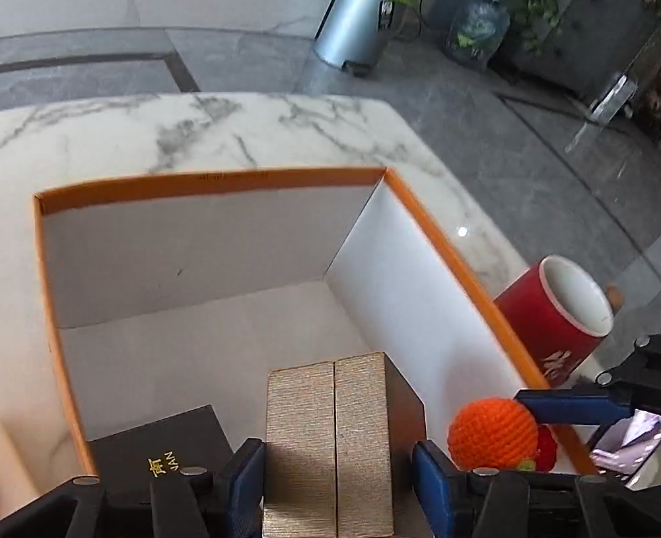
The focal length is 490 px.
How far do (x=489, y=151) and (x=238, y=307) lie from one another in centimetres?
162.0

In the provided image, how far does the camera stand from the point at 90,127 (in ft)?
1.343

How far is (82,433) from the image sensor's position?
5.41 inches

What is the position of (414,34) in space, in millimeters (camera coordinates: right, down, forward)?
(414, -1206, 2295)

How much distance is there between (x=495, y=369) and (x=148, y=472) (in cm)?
19.3

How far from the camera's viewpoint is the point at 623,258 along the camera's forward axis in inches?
66.96

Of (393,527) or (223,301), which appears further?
(223,301)

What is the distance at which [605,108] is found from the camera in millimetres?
3093

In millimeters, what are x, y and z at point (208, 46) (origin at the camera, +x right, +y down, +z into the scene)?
(-405, -753, 1502)

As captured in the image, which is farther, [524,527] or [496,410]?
[496,410]

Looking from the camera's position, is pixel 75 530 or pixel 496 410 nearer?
pixel 75 530

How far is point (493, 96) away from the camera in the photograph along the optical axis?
223.9 cm

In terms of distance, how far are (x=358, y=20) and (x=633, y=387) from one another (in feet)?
5.527

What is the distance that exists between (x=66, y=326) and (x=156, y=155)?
0.200 meters

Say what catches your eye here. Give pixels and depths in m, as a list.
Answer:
- red cup [557,314]: 0.333 m
- orange-rimmed white box [208,180]: 0.242 m
- black booklet [170,452]: 0.219 m
- gold box [331,452]: 0.130 m

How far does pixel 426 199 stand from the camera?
1.759 ft

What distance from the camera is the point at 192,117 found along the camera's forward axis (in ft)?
1.552

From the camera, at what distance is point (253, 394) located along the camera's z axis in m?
0.297
